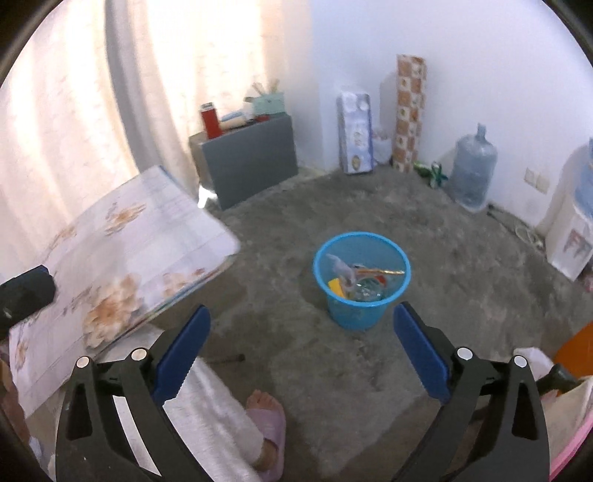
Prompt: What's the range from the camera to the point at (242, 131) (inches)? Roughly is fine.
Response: 40 in

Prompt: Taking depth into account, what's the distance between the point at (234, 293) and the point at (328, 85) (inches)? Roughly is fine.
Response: 46 in

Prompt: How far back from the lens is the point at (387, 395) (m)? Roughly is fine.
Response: 0.47 m

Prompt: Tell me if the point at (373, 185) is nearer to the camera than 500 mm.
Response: no

